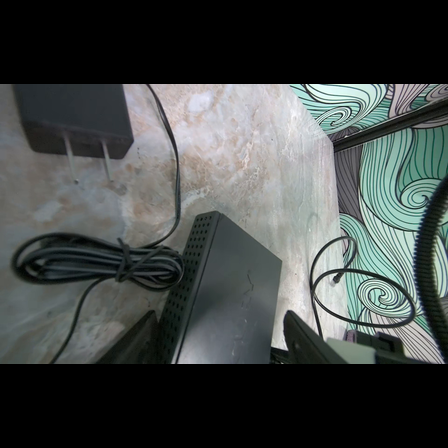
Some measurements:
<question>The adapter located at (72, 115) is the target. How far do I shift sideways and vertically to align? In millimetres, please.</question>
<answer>left: 56 / up: 97</answer>
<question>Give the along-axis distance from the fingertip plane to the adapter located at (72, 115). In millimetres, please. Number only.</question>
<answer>11</answer>
